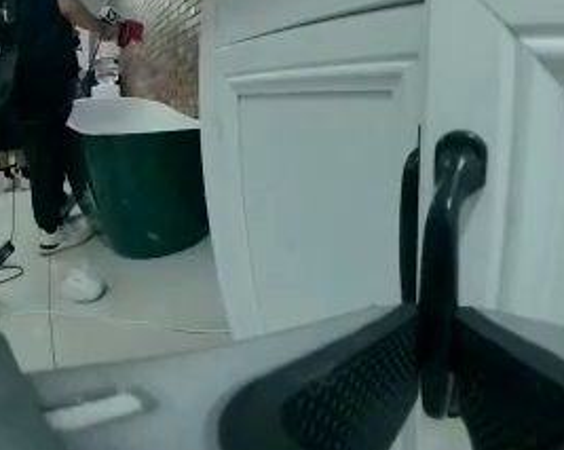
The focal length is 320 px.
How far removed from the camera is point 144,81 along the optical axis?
105.56 inches

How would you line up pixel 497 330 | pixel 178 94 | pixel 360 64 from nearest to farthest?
pixel 497 330 < pixel 360 64 < pixel 178 94

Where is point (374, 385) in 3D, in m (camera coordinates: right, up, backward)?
(0.023, -0.047, -0.090)

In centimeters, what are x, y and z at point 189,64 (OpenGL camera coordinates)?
(-56.2, 83.1, -173.3)

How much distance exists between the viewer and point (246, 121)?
11.84 inches

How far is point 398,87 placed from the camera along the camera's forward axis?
0.493 feet

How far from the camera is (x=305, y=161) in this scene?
0.780 feet

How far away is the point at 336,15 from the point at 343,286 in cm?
18.9

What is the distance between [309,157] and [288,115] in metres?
0.039

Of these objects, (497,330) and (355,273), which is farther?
(355,273)

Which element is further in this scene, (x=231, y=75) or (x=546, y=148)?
(x=231, y=75)

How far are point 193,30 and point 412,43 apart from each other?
1.840m

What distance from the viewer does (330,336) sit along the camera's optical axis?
9.2 cm

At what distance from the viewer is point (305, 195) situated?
9.81 inches

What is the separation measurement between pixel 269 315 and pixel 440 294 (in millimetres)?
292

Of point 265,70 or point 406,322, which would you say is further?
point 265,70

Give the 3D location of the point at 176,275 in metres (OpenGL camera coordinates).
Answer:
(-0.406, -0.196, -1.346)

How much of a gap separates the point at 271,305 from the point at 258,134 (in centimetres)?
17.5

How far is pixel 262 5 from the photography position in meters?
0.241

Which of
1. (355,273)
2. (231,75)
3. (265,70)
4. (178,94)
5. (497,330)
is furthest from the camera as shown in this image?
(178,94)

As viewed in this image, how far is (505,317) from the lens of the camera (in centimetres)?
8.3

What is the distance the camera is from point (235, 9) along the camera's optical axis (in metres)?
0.282
